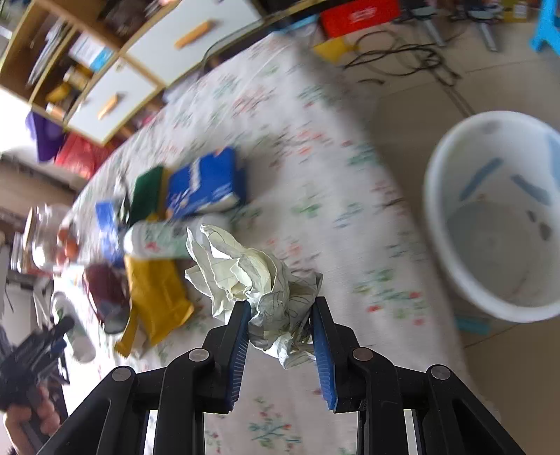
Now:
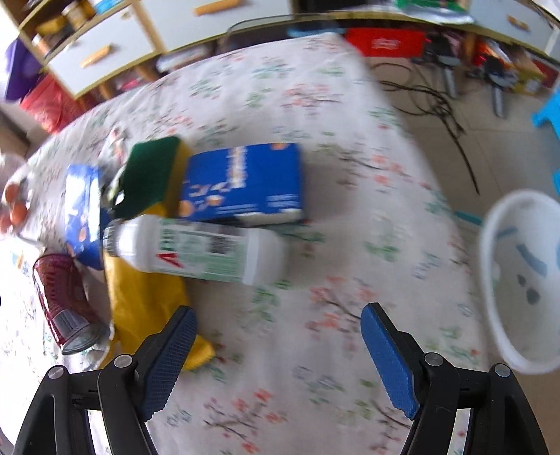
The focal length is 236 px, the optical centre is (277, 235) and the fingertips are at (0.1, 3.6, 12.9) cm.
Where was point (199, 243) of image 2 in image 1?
[167, 233]
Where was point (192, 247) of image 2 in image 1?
[163, 237]
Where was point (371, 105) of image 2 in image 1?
[299, 89]
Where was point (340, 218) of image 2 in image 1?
[272, 193]
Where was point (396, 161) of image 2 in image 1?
[318, 131]
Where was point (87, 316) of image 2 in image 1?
[121, 303]
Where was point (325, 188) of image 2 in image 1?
[261, 172]
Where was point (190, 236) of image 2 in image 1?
[162, 229]
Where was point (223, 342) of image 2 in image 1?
[202, 303]
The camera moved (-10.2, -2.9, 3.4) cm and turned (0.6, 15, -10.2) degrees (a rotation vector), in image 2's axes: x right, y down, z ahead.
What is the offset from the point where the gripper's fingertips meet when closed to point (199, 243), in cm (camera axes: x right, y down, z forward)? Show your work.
Match in image 1: (167, 233)
Lens distortion: small
Without the rotation = (167, 233) rotated by (-0.6, -15, 10.2) degrees = (82, 206)
Disparity in x = 82 - 199 = -117 px
Pixels from centre = 82 - 277 = -195 px
Depth = (focal length * move right - pixels from centre * move ahead) / disparity = (236 * (-10.2) - (-195) * 3.4) / (-117) = (-2407.2 - (-663)) / (-117) = -1744.2 / (-117) = 14.9 cm
Right of the camera = (x - centre x) * depth / focal length = (199 - 277) * 14.9 / 236 = -4.9 cm
Down from the camera = (y - centre y) * depth / focal length = (243 - 235) * 14.9 / 236 = 0.5 cm
From the fingertips = (right, down, depth) - fingertips = (-4.9, 0.5, 14.9) - (0.1, 3.6, 12.9) = (-5.0, -3.1, 2.0) cm
Between the fingers? no
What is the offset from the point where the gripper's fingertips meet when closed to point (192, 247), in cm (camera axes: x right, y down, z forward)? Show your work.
Match in image 1: (163, 237)
Lens distortion: too large to triangulate
Depth by eye ~ 14.9 cm
Right of the camera ~ -5.6 cm
Down from the camera ~ 0.8 cm
From the fingertips = (right, down, depth) - fingertips = (-5.6, 0.8, 14.9) - (0.1, 3.6, 12.9) = (-5.7, -2.8, 2.0) cm
Between the fingers? no
